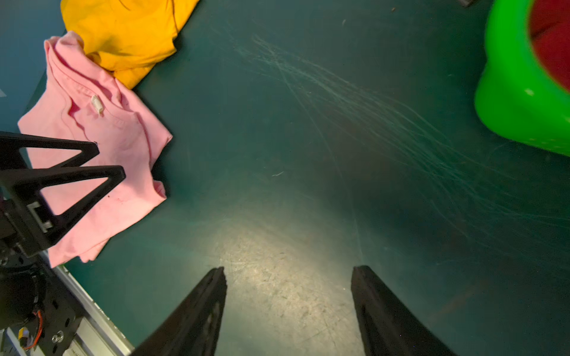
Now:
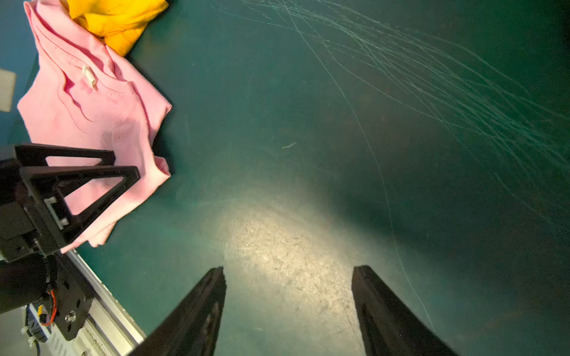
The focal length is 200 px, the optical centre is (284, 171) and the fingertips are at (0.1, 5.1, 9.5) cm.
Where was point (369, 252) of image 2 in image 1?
[341, 263]
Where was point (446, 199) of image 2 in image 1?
[398, 220]
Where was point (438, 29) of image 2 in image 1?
[389, 92]
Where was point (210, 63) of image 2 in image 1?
[211, 102]
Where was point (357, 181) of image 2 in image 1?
[332, 204]
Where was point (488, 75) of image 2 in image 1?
[424, 128]
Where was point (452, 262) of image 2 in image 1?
[404, 269]
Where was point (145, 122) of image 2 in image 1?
[146, 149]
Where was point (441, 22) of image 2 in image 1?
[392, 87]
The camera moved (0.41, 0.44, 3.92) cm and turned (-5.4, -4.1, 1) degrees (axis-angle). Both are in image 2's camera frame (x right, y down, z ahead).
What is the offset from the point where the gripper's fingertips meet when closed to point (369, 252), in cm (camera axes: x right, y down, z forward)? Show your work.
In image 1: (341, 263)
Lens distortion: small
Without the rotation = (341, 263) rotated by (5.4, 4.1, -1) degrees = (356, 242)
Parallax in x = 356 − 369 = -13 px
Pixels from centre = 356 − 284 = 72 px
Depth = (focal length × move right − pixels from centre × move ahead) ÷ parallax = (200 × 0.41 − 72 × 3.92) ÷ (-13) = (82 − 282.24) ÷ (-13) = -200.24 ÷ (-13) = 15.4 cm
Right of the camera ≈ 6.6 cm
Down from the camera ≈ 5.8 cm
Offset = (right, down, depth) − fingertips = (6.6, 5.8, 15.4) − (0.1, 5.1, 9.5) = (6.5, 0.7, 5.9) cm
Between the fingers? no
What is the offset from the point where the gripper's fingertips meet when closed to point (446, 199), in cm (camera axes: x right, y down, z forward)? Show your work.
In image 1: (398, 220)
Lens distortion: small
Without the rotation = (398, 220) rotated by (5.4, 4.1, -1) degrees = (416, 200)
Parallax in x = 416 − 446 = -30 px
Pixels from centre = 416 − 284 = 132 px
Depth = (focal length × move right − pixels from centre × move ahead) ÷ parallax = (200 × 0.41 − 132 × 3.92) ÷ (-30) = (82 − 517.44) ÷ (-30) = -435.44 ÷ (-30) = 14.5 cm
Right of the camera = (x − centre x) × depth ÷ focal length = (446 − 284) × 14.5 ÷ 200 = 11.7 cm
Down from the camera = (y − centre y) × depth ÷ focal length = (199 − 171) × 14.5 ÷ 200 = 2.0 cm
Offset = (right, down, depth) − fingertips = (11.7, 2.0, 14.5) − (0.1, 5.1, 9.5) = (11.6, -3.1, 5.0) cm
Between the fingers? no
